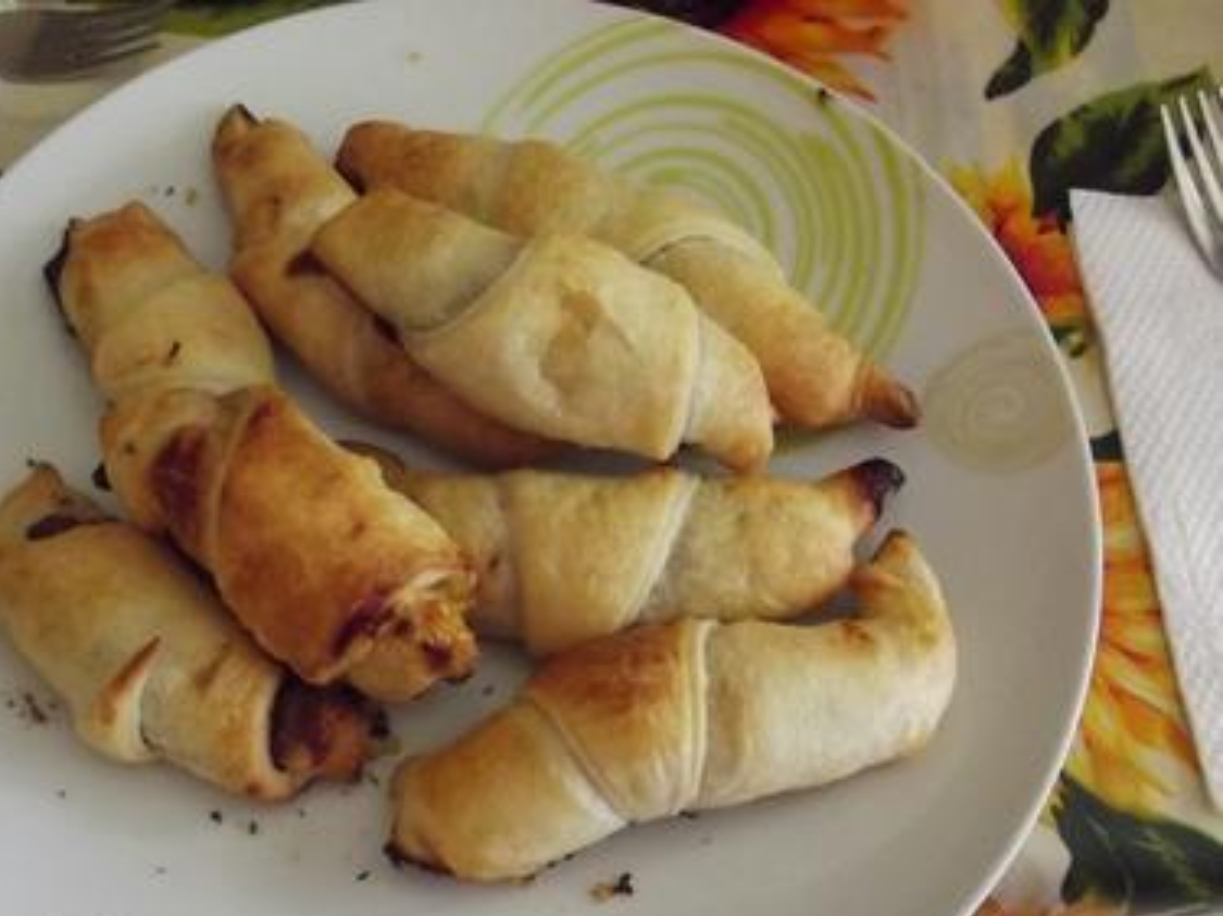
camera to the baked croissant seen at (647,239) distance pls
(Unit: millimetres) Number only.
Answer: 452
Tell which is farther away: the spot at (562,578) or the spot at (898,92).
Answer: spot at (898,92)
What's the z-distance of the spot at (1172,477) from the camera in millimetres? Number only.
Answer: 468
Can you measure the spot at (898,92) to the baked croissant seen at (647,239) in millimetres? Number only.
Answer: 114
Measure how far the spot at (833,454) and the spot at (562,578) are from each other. (Unit: millimetres) Number only.
Answer: 71
how far away is the spot at (833,454) from the camera in this shot
(Unit: millimetres) Number only.
Answer: 451
